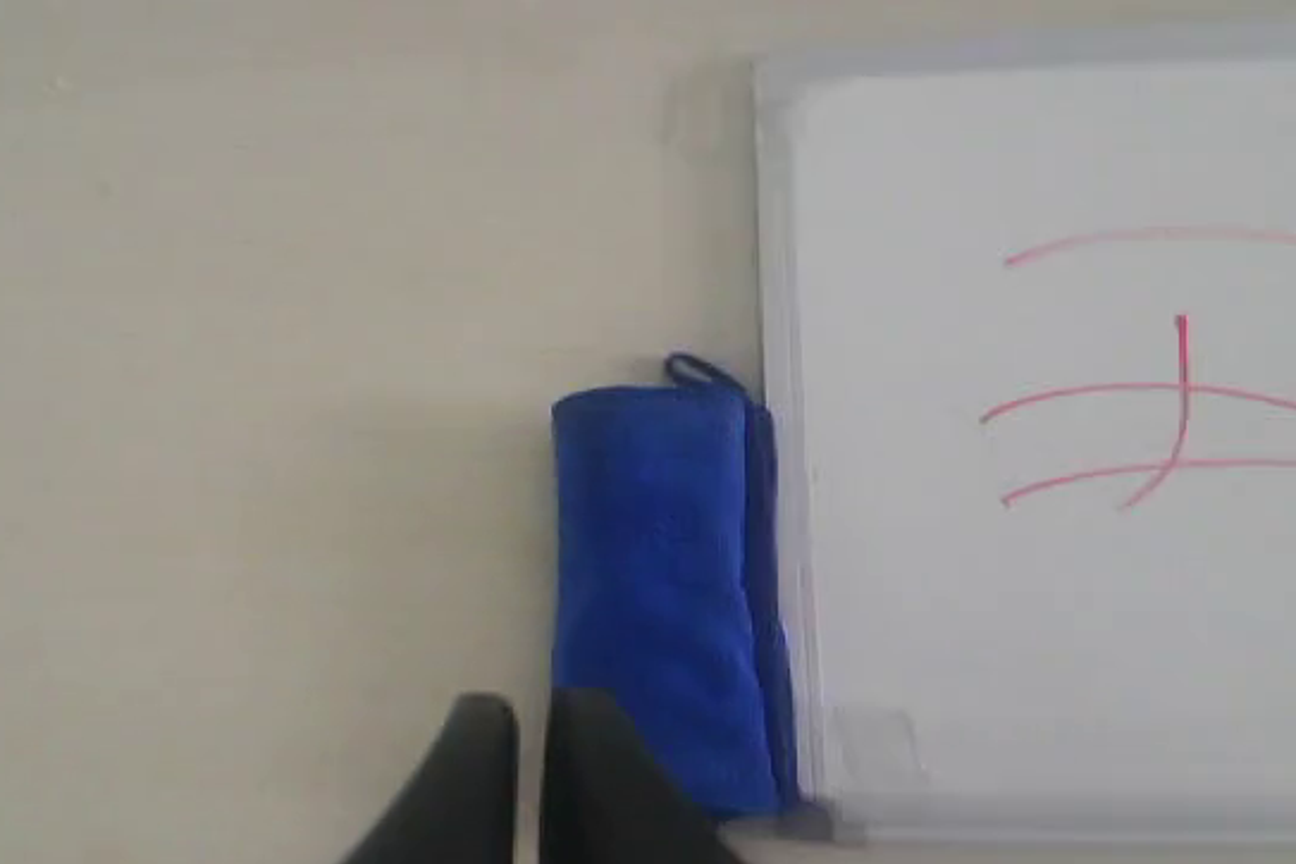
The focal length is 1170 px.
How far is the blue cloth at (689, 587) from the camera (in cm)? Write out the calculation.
Physical size: about 7.4 cm
Edge pixels: (557, 598), (776, 581)
Size in the image = sqrt((776 - 557)^2 + (598 - 581)^2) = 220 px
Depth = focal length * physical size / size in the image = 1170 * 7.4 / 220 = 39.4 cm
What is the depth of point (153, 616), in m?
0.446
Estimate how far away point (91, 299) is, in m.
0.481
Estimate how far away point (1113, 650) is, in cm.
39.7
